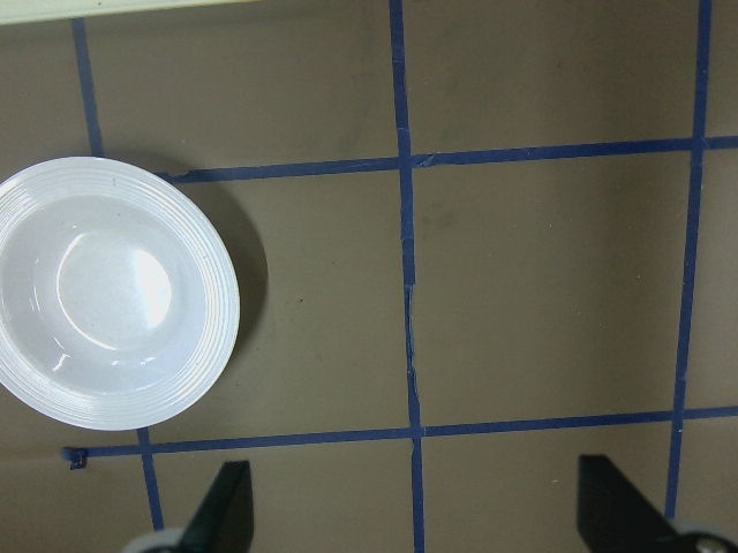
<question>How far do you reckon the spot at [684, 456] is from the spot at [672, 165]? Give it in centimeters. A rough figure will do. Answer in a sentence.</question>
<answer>A straight line from the spot at [684, 456] to the spot at [672, 165] would be 27cm long.</answer>
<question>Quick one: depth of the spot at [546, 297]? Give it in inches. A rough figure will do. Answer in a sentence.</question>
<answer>The spot at [546, 297] has a depth from the camera of 18in.</answer>
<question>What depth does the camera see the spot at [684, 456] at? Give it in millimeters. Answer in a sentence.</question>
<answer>From the lens, the spot at [684, 456] is about 492mm away.</answer>
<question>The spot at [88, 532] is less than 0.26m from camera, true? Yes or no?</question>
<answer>no</answer>
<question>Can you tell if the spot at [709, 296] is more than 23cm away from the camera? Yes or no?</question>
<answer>yes</answer>
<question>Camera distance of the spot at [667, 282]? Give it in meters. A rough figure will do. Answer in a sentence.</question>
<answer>In this image, the depth of the spot at [667, 282] is roughly 0.46m.</answer>
